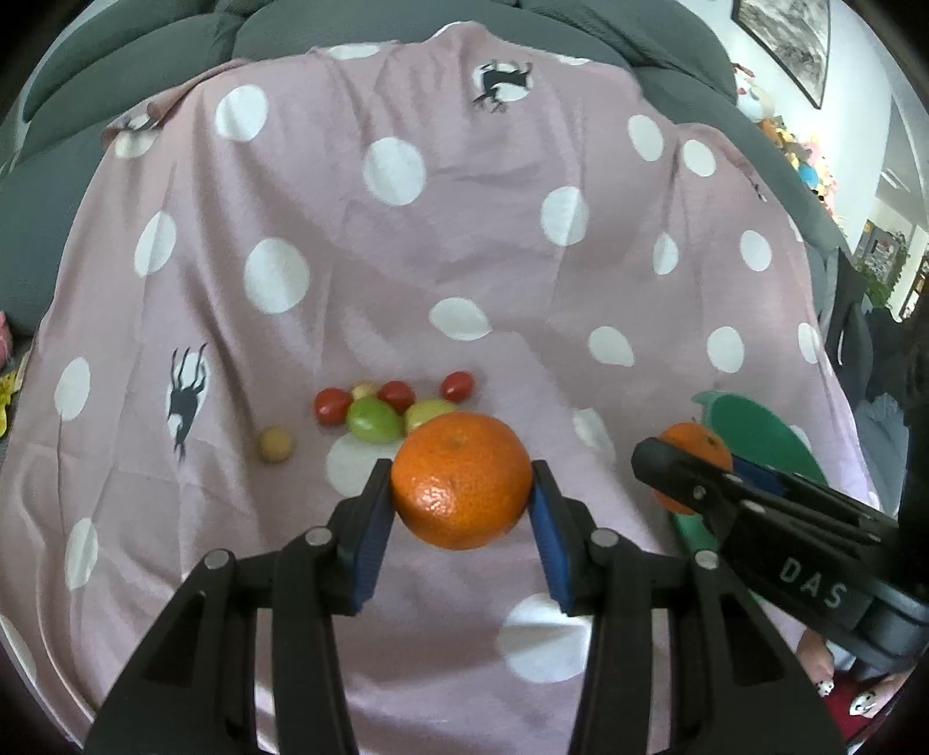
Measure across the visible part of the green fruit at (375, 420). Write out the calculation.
Physical span ~ 3.3 cm
Edge pixels: (364, 440), (386, 403)
Apparent span = sqrt((386 - 364)**2 + (440 - 403)**2) = 43 px
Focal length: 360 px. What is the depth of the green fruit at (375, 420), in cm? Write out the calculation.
Depth = focal length * physical span / apparent span = 360 * 3.3 / 43 = 27.6 cm
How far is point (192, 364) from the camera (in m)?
0.226
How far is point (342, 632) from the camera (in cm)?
15.7
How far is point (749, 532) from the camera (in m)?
0.059
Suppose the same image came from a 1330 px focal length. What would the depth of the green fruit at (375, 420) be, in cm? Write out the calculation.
Depth = focal length * physical span / apparent span = 1330 * 3.3 / 43 = 102.1 cm
